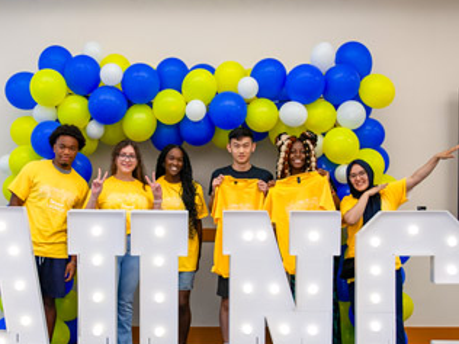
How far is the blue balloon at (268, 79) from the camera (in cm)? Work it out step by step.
Edges: (270, 57), (270, 100)
Real size ~ 26.3 cm
Apparent size = 100 - 57 = 43 px
Focal length ~ 680 px
Distance from the camera = focal length * real size / apparent size = 680 * 26.3 / 43 = 415.9 cm
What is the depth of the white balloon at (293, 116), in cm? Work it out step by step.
Edges: (278, 114), (307, 114)
Real size ~ 17.7 cm
Apparent size = 307 - 278 = 29 px
Distance from the camera = focal length * real size / apparent size = 680 * 17.7 / 29 = 415.0 cm
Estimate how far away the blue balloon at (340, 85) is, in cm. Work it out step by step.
Edges: (338, 64), (338, 106)
Real size ~ 27.2 cm
Apparent size = 106 - 64 = 42 px
Distance from the camera = focal length * real size / apparent size = 680 * 27.2 / 42 = 440.4 cm
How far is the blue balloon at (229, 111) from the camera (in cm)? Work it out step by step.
Edges: (207, 111), (247, 111)
Real size ~ 23.9 cm
Apparent size = 247 - 207 = 40 px
Distance from the camera = focal length * real size / apparent size = 680 * 23.9 / 40 = 406.3 cm
